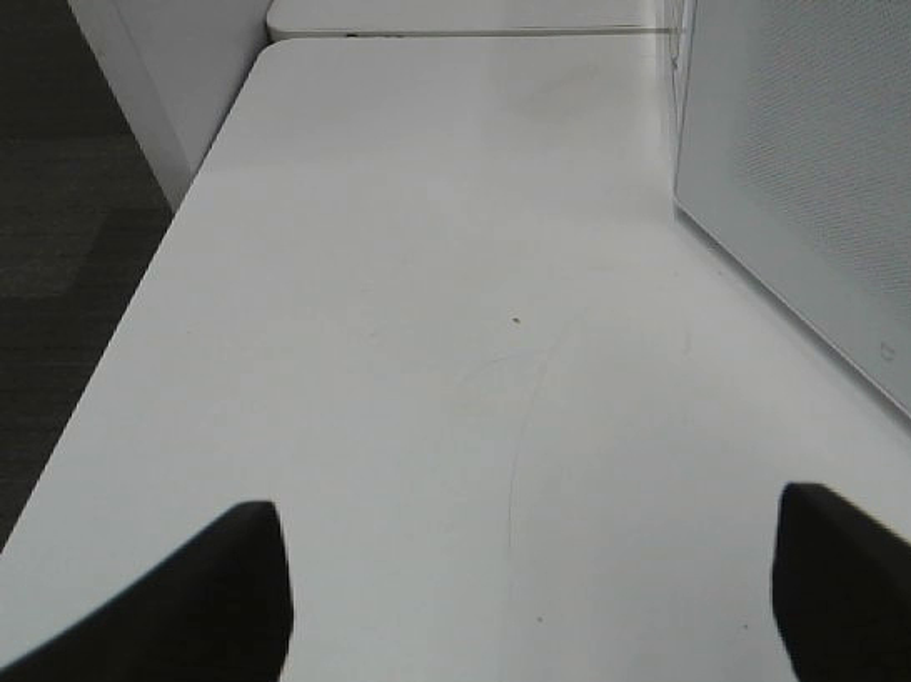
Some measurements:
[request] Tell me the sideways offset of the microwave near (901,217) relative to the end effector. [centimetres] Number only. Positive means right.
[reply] 17.1
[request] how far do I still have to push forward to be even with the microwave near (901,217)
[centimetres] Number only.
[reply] 26.8
